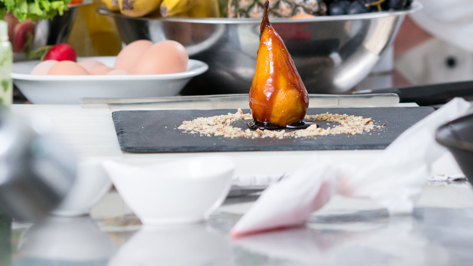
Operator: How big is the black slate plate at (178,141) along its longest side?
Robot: Approx. 0.29 m.
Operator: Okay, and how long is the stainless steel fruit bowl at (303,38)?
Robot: Approx. 0.30 m.
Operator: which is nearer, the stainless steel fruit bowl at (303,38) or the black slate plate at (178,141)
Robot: The black slate plate.
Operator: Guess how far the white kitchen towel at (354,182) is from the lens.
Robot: Approx. 1.39 m.
